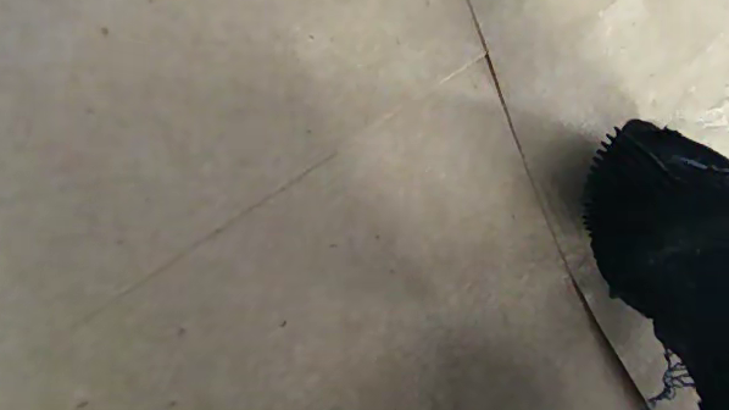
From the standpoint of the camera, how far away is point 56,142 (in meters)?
0.080

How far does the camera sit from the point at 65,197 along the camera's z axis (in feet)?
0.263

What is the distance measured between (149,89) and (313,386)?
0.041 meters

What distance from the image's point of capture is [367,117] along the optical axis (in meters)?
0.093

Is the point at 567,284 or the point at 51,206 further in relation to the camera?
the point at 567,284

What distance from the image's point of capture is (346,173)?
3.61 inches

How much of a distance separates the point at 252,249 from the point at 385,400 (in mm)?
27

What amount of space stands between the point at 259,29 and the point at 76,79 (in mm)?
22

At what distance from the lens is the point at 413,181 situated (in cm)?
9.5

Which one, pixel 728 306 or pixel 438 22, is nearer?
pixel 728 306

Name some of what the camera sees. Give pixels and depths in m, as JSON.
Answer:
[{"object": "envelope", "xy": [146, 193], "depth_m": 0.083}]

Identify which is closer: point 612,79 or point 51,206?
point 51,206

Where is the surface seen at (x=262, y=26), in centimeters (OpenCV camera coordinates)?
(-1.2, -2.3, 8.9)

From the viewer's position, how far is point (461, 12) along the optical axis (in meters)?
0.101

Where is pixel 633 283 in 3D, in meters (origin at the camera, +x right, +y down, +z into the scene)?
(0.035, 0.010, 0.083)

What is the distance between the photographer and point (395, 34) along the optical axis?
9.6 cm

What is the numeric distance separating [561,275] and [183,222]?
0.055 metres

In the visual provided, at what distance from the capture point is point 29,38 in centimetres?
8.1
